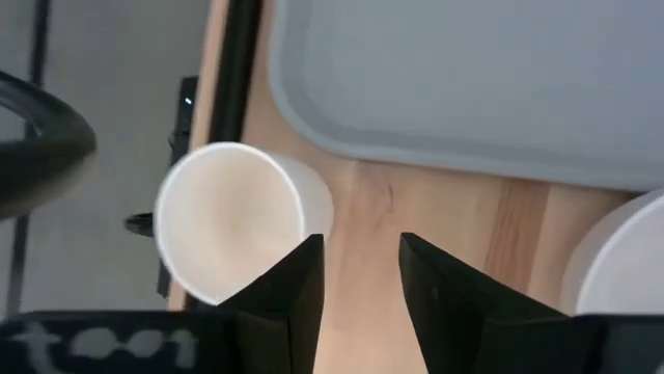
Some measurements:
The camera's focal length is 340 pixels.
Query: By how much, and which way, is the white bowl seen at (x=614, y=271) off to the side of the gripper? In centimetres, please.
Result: 16.6 right
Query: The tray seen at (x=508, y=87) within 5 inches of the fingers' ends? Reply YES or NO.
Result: NO
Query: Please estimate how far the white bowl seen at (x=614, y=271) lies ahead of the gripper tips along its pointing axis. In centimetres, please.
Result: 8.3
